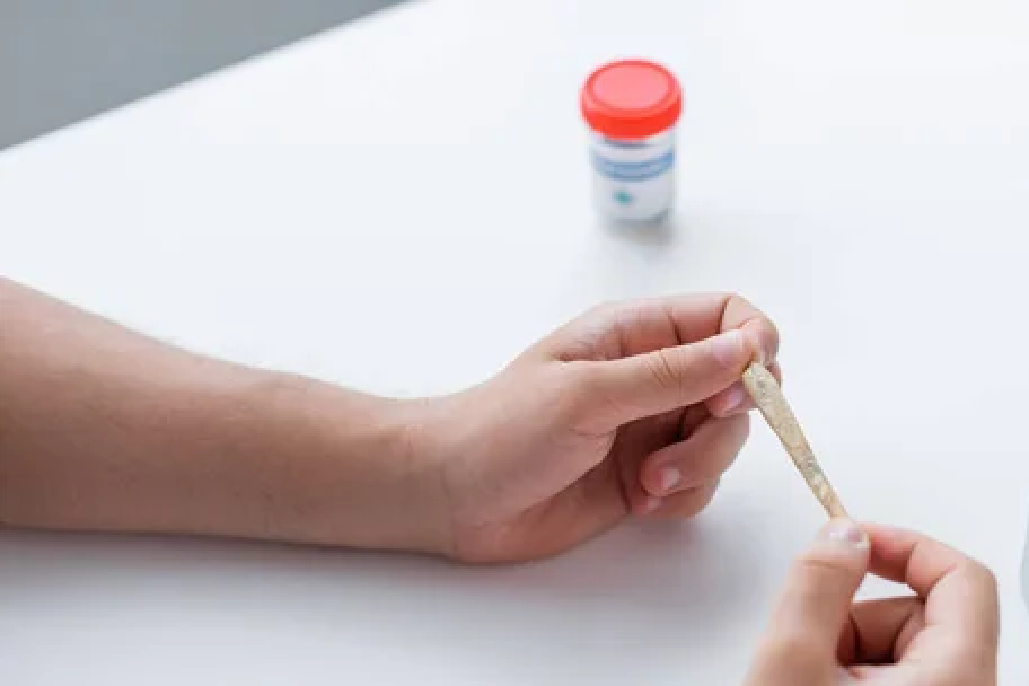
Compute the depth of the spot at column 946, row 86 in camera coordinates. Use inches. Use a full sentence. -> Measured from the camera, the spot at column 946, row 86 is 41.2 inches away.
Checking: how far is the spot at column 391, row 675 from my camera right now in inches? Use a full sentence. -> Relative to the camera, the spot at column 391, row 675 sits at a depth of 33.7 inches.
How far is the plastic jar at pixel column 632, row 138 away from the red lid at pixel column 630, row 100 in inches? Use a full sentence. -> The distance of the plastic jar at pixel column 632, row 138 from the red lid at pixel column 630, row 100 is about 0.6 inches.
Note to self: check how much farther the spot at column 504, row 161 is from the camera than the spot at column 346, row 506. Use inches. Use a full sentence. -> How much farther the spot at column 504, row 161 is than the spot at column 346, row 506 from the camera: 5.4 inches.
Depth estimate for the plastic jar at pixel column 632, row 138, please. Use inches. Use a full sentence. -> The distance from the camera to the plastic jar at pixel column 632, row 138 is 38.1 inches.
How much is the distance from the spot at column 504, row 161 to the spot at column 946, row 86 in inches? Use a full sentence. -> The spot at column 504, row 161 and the spot at column 946, row 86 are 7.5 inches apart.
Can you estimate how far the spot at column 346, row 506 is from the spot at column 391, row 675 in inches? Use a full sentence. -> The actual distance between the spot at column 391, row 675 and the spot at column 346, row 506 is close to 2.8 inches.
